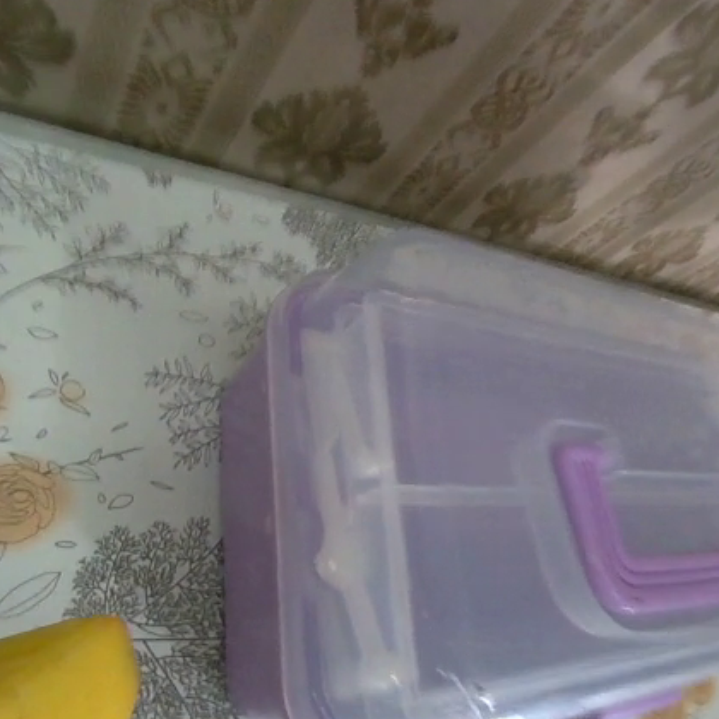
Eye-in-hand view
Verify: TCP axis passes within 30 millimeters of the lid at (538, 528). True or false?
false
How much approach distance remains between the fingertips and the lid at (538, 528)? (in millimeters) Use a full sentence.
Counting only the direction the gripper points, the lid at (538, 528) is ahead of the jaw tips by 93 millimeters.
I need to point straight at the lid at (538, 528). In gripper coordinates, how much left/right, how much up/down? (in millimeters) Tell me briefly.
The gripper should go 23 millimeters right and 50 millimeters down.
